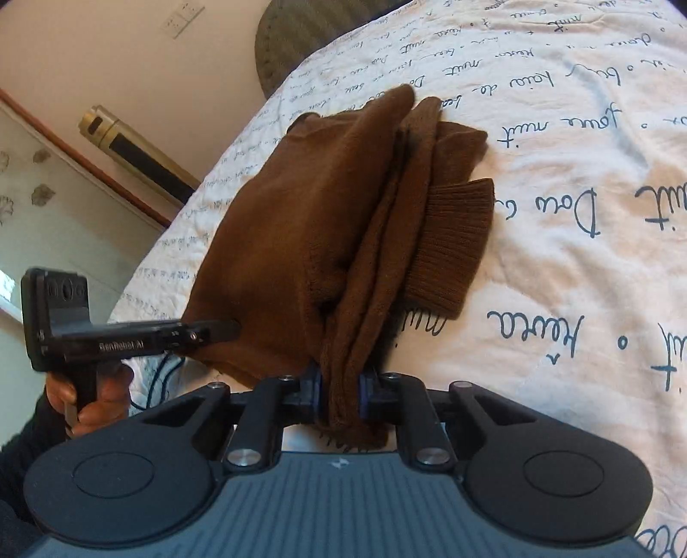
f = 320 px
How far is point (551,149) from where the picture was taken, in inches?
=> Approx. 5.1 in
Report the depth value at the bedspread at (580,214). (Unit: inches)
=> Approx. 4.2 in
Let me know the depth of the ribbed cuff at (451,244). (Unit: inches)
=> Approx. 5.6 in
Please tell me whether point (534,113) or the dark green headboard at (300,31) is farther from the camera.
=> The dark green headboard at (300,31)
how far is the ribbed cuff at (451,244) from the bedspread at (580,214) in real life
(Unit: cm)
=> Approx. 6.4 cm
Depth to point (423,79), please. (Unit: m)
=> Approx. 0.269 m
